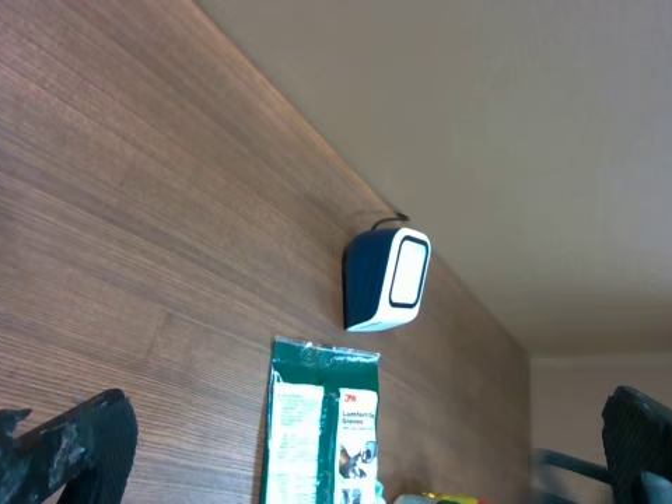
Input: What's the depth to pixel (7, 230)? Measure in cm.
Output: 29.6 centimeters
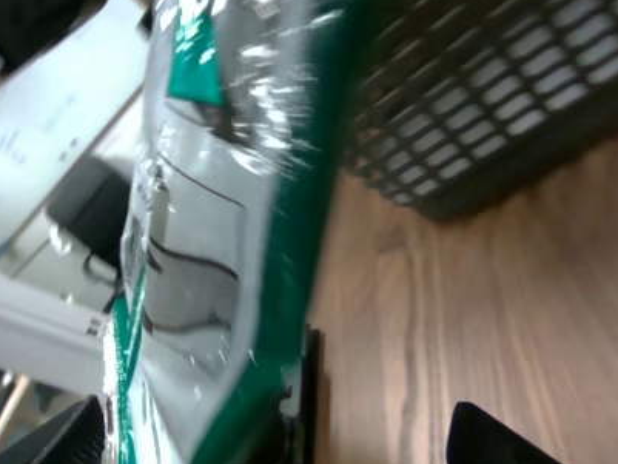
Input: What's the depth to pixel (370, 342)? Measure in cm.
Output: 50.6 centimeters
